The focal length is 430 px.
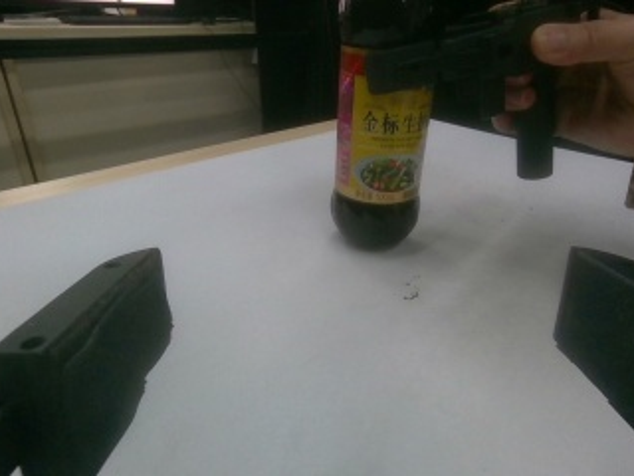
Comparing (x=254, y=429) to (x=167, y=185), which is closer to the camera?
(x=254, y=429)

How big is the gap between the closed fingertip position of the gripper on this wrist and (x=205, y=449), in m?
0.115

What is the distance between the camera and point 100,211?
359mm

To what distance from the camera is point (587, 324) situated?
0.282ft

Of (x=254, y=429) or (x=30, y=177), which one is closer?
(x=254, y=429)

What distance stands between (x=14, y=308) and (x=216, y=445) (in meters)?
0.158

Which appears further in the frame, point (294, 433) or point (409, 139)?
point (409, 139)

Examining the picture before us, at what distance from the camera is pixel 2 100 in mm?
1225

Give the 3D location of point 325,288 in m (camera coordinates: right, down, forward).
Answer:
(0.006, 0.033, 0.277)

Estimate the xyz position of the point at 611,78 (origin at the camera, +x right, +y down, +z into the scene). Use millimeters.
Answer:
(171, -92, 246)

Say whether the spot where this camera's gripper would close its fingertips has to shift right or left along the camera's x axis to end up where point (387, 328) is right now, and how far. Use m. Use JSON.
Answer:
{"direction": "right", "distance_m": 0.030}

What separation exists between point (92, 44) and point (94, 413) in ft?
3.767

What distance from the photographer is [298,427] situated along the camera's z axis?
7.36 inches

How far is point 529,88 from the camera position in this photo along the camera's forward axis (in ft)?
0.848

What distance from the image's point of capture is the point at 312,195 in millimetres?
405

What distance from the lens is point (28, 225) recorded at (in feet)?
1.089

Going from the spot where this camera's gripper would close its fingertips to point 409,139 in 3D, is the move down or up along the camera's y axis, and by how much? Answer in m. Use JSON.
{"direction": "up", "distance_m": 0.071}

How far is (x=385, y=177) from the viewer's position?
28.4 cm

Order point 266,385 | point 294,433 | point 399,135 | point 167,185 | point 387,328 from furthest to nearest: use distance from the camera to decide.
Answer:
point 167,185, point 399,135, point 387,328, point 266,385, point 294,433

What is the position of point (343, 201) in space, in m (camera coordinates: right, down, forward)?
(0.019, -0.025, 0.299)

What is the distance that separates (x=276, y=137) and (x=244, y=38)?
839 mm

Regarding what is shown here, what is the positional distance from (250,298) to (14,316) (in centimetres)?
13.2

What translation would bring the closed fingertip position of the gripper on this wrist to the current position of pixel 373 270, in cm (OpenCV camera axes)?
(2.9, 1.5, 18.4)

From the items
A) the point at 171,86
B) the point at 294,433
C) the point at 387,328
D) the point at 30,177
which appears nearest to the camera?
the point at 294,433

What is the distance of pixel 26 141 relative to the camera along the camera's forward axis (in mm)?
1304

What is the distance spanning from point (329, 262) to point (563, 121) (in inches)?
7.11
